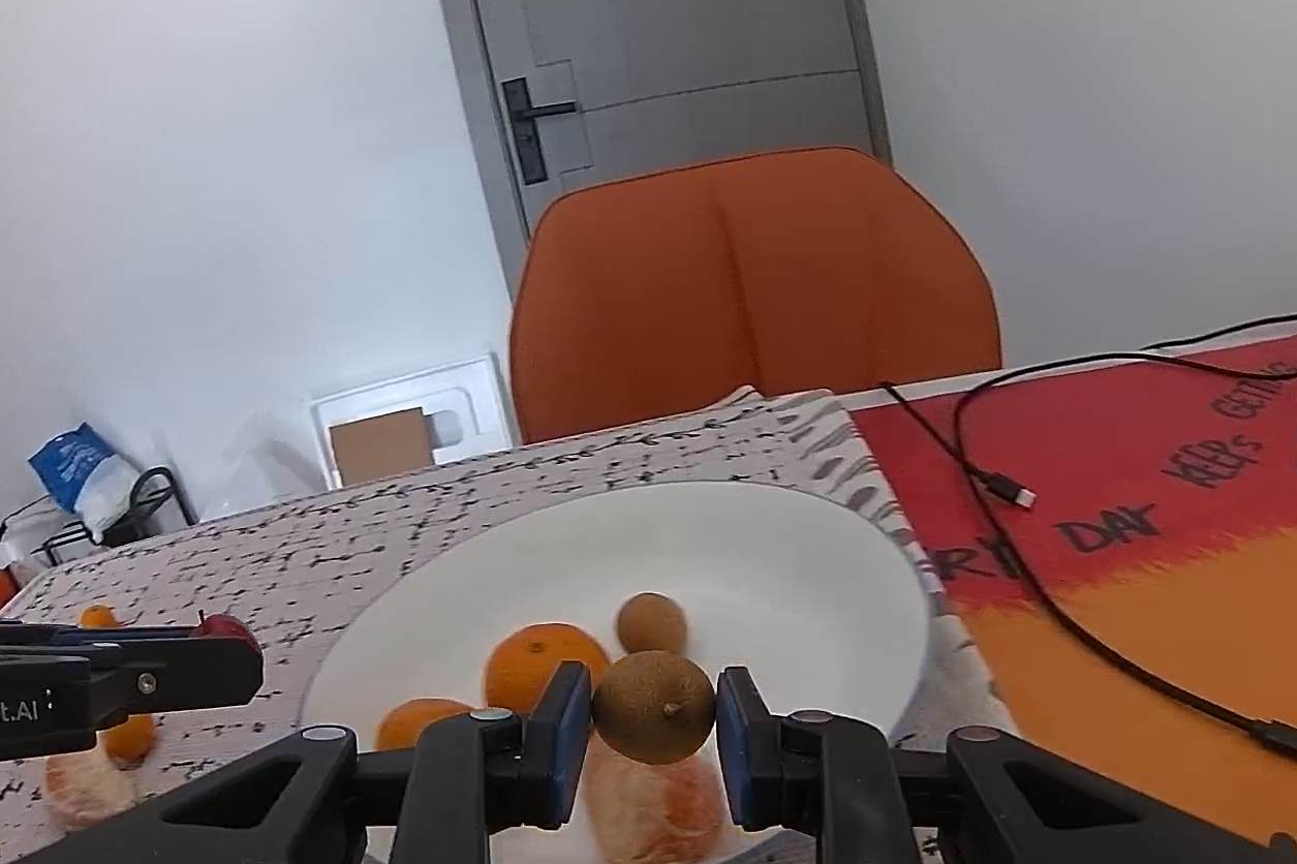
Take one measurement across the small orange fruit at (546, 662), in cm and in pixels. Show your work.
True size: about 3.9 cm
Opposite edges: (483, 687), (598, 642)
Size in pixels = sqrt((598 - 483)^2 + (687 - 642)^2) = 123 px
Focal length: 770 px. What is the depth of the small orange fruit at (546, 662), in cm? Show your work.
Distance from the camera = focal length * true size / size in pixels = 770 * 3.9 / 123 = 24.4 cm
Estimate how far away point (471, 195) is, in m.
1.55
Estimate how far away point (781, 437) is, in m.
0.43
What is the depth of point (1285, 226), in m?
0.52
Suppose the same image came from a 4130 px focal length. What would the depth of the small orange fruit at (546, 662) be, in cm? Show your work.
Distance from the camera = focal length * true size / size in pixels = 4130 * 3.9 / 123 = 131.0 cm
